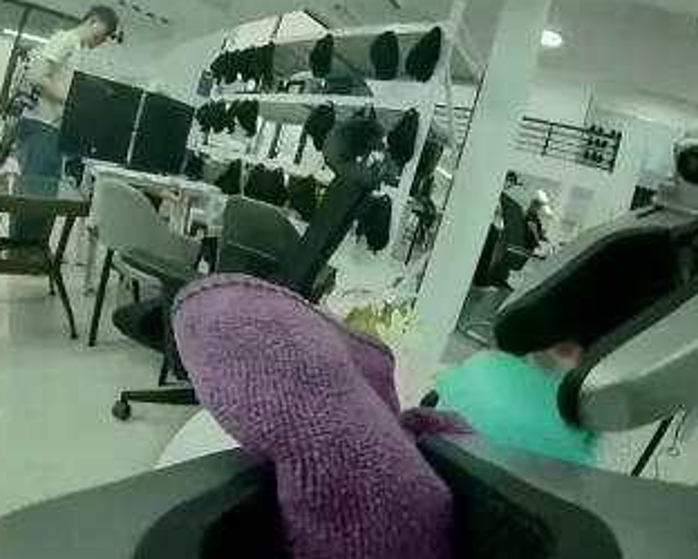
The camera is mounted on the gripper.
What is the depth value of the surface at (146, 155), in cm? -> About 189.1 cm.
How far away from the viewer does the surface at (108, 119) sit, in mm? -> About 1620 mm.
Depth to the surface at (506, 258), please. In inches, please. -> About 77.0 in.
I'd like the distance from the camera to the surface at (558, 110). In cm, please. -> About 639.2 cm.
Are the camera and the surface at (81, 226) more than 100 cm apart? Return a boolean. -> True
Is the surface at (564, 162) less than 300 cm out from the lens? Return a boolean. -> False
